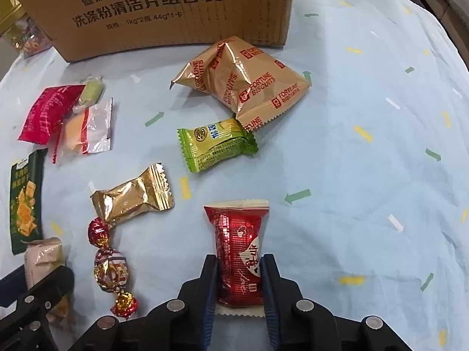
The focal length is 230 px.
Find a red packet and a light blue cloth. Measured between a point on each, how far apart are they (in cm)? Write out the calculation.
Red packet: pixel (236, 220), depth ≈ 12.0 cm
Light blue cloth: pixel (398, 231), depth ≈ 12.6 cm
Difference in the image plane ≈ 10.6 cm
Depth difference = 12.6 − 12.0 = 0.6 cm
Distance = √(difference in the image plane² + depth difference²) = √(10.6² + 0.6²) = 10.6 cm
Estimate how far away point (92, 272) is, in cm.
13.1
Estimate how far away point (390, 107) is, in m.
0.15
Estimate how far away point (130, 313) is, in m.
0.12
